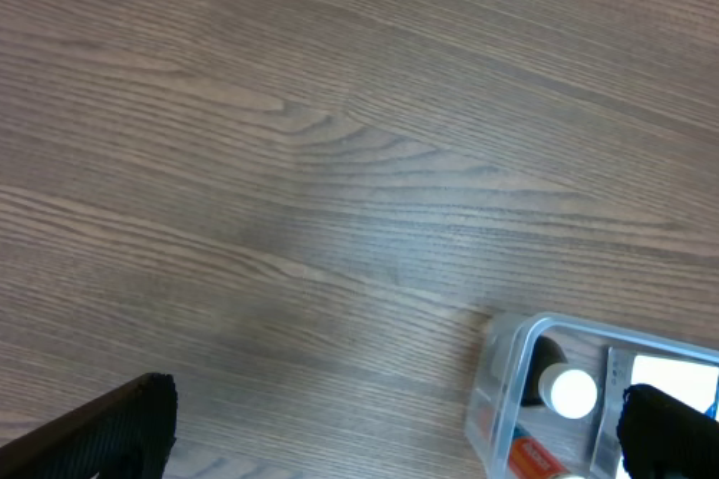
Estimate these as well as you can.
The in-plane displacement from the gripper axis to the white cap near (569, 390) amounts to 4.1 inches to the right and 5.3 inches down.
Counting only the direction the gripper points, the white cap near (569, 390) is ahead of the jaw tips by 5.5 inches.
